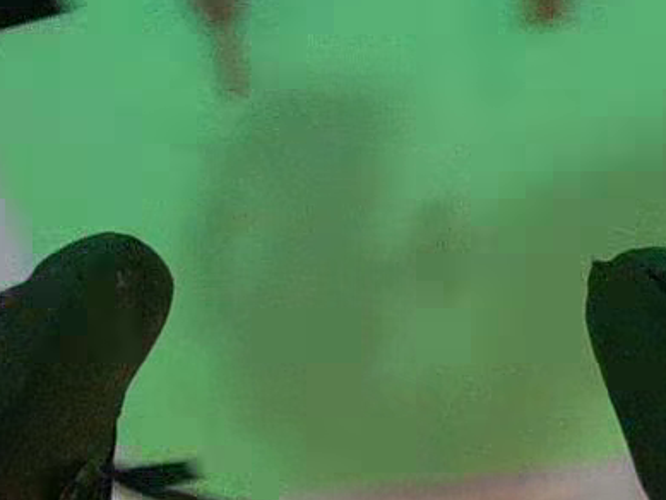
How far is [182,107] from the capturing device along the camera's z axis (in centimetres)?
21.0

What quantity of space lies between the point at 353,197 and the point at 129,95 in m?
0.079

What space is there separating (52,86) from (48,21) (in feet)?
0.066

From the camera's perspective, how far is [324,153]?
222 mm

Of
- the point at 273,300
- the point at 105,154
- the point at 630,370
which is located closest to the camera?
the point at 630,370

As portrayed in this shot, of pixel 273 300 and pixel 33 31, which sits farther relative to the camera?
pixel 273 300

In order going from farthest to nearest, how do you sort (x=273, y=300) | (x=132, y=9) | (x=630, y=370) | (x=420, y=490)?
(x=420, y=490) → (x=273, y=300) → (x=132, y=9) → (x=630, y=370)

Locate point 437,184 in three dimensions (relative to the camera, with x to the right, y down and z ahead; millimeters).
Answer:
(34, -22, 231)

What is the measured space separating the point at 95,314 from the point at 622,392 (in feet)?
0.220

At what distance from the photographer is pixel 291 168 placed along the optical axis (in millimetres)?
225

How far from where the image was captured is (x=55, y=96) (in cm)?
20.6

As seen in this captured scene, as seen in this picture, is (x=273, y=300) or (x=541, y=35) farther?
(x=273, y=300)

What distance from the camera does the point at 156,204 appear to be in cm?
23.1

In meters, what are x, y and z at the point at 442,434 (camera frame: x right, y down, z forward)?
(0.047, 0.079, 0.306)

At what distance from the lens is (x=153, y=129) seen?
21.4 cm

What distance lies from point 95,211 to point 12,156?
0.101 ft

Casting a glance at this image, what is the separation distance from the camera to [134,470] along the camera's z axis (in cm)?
31.5

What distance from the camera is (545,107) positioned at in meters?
0.216

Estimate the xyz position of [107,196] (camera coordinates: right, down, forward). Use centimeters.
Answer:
(-7.5, -1.8, 22.7)

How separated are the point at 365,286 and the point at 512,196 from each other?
0.201 ft

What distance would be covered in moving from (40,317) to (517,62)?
170 millimetres

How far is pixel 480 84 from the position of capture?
0.211m

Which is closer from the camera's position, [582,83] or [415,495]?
[582,83]
